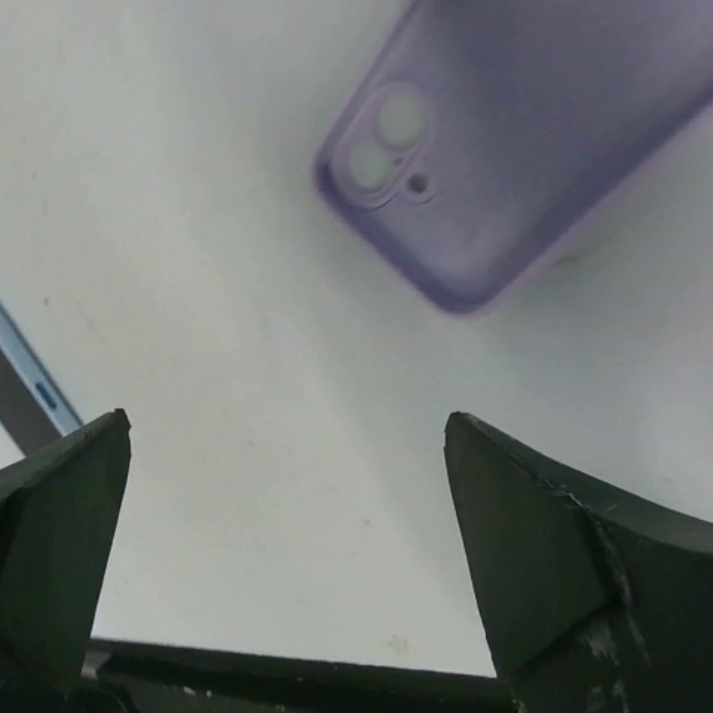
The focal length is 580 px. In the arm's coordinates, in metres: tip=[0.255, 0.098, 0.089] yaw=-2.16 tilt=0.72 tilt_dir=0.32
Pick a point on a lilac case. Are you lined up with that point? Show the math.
Lilac case: at (538, 103)
Going straight down, the gripper lands at: (406, 332)
Gap right in the picture ≈ 0.032 m
Gap up in the picture ≈ 0.074 m
Picture right, in the arm's axes = (cos(yaw), sin(yaw)) = (cos(-2.16), sin(-2.16)) = (-0.556, -0.831)
Picture up, in the arm's axes = (-sin(yaw), cos(yaw)) = (0.831, -0.556)
Move = gap right · picture right + gap up · picture up = 0.032 · (-0.556, -0.831) + 0.074 · (0.831, -0.556) = (0.044, -0.068) m
Goal = tip + move = (0.255, 0.098) + (0.044, -0.068) = (0.299, 0.030) m
Distance to move = √(0.044² + (-0.068)²) = 0.081 m
Lined up (within 0.02 m)? 0.081 ≥ 0.02, so no
